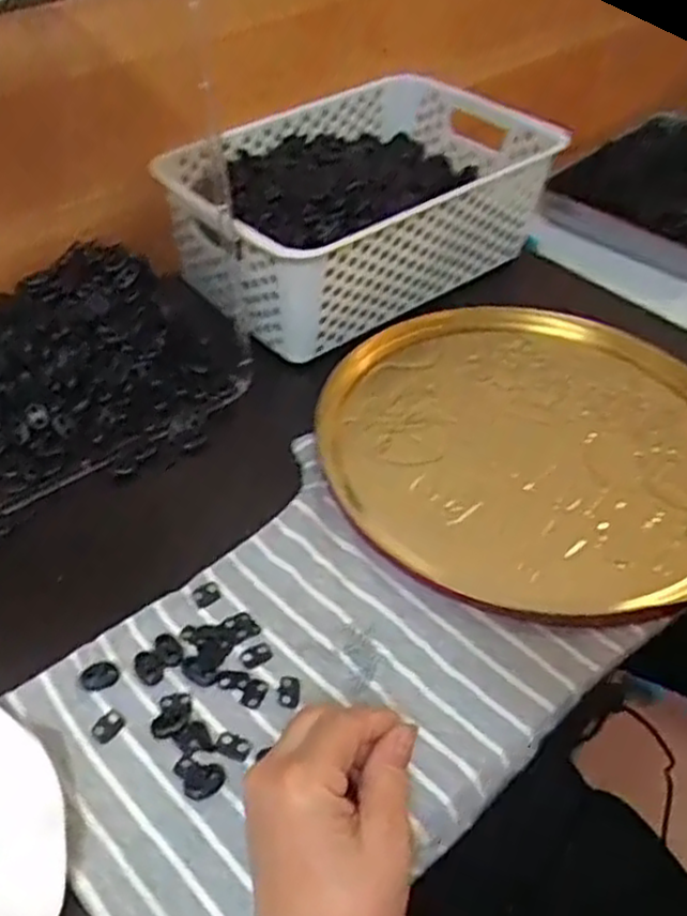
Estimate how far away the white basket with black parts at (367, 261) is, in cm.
69.0
